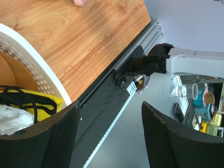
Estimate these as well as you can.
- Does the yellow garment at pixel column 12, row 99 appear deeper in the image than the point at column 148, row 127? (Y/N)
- Y
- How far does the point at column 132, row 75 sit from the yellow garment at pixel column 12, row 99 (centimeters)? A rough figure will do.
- ~39 cm
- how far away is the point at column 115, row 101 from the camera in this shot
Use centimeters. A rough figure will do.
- ~49 cm
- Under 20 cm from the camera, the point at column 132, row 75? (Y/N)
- N
